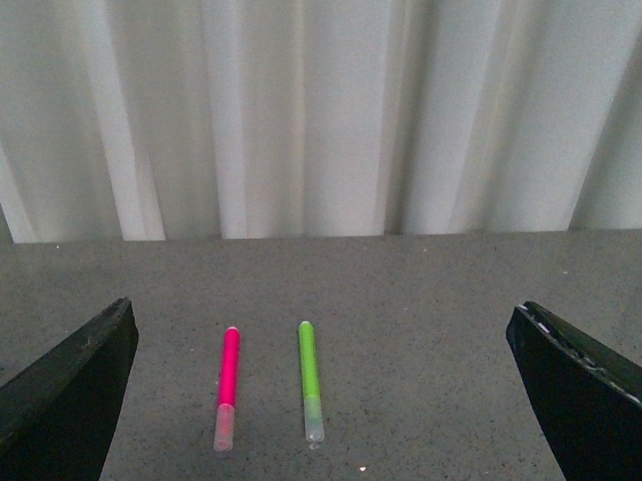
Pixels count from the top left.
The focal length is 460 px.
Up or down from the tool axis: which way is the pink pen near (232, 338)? To aim directly at the pink pen near (232, 338), the end effector must shift, in its own frame, down.
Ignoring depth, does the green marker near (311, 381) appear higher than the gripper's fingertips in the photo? No.
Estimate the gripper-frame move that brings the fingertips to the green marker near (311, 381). Move 0.023 metres to the right, 0.278 metres down and 0.212 metres forward.
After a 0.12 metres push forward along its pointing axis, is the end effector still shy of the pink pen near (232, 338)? Yes
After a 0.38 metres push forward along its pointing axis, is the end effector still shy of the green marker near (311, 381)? No
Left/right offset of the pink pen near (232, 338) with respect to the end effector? Estimate: 0.055 metres to the left.
